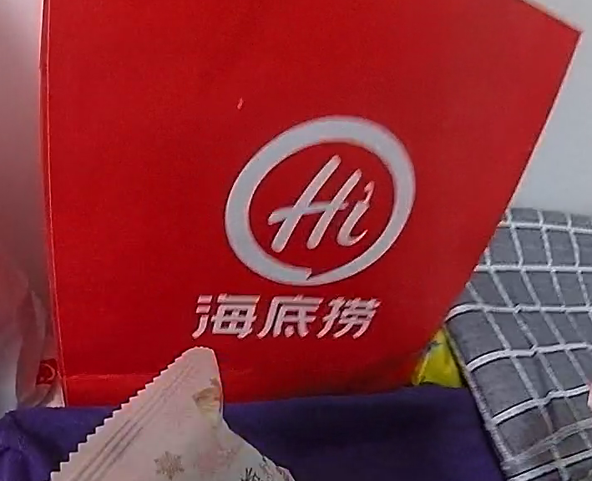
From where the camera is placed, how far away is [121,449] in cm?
7.6

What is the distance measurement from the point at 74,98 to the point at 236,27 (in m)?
0.059

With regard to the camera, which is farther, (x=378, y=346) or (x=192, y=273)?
(x=378, y=346)

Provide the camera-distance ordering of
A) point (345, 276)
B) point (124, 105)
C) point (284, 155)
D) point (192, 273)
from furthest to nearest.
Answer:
point (345, 276) → point (192, 273) → point (284, 155) → point (124, 105)

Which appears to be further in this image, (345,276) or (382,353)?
(382,353)

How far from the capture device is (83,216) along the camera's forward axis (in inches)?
7.35

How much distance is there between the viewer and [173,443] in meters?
0.084

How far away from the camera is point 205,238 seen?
213 mm

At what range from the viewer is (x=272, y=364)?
0.902ft

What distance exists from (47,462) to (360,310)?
0.582 ft

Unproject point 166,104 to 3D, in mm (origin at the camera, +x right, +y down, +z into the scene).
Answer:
(-43, -49, 172)

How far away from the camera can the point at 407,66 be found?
0.193 m

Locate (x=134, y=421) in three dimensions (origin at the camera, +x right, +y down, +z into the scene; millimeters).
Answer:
(-28, 30, 81)

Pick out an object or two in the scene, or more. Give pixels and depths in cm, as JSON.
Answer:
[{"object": "red paper bag", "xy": [268, 121], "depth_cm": 18.9}]

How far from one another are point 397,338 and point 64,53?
23.2cm

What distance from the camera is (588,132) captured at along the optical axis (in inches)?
16.81

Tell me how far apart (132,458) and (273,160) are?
0.464 feet

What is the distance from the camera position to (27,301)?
26.0 centimetres
